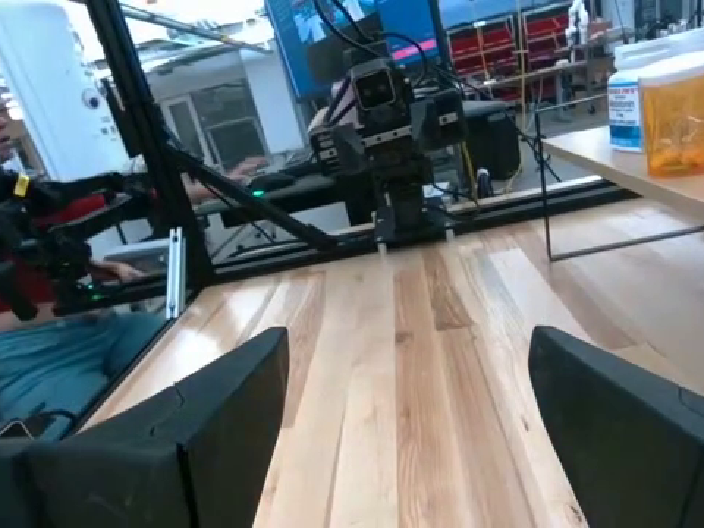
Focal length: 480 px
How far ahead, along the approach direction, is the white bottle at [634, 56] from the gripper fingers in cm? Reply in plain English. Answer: Roughly 32.6 cm.
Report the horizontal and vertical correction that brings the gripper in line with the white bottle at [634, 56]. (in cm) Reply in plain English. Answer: Move 20.4 cm to the right and 8.1 cm up to align with the white bottle at [634, 56].
